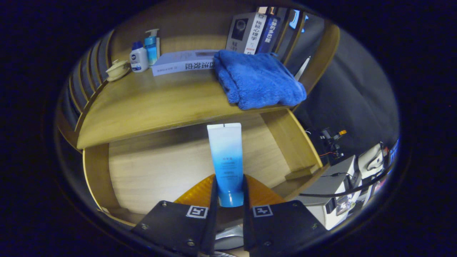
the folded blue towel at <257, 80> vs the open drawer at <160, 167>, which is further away open drawer
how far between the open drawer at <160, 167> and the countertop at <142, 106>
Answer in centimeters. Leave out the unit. 15.4
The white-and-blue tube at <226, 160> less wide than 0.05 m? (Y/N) Y
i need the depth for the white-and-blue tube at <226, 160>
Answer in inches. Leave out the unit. 5.0
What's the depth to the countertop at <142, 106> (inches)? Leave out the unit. 6.5
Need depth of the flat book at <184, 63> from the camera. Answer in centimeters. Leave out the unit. 22.1
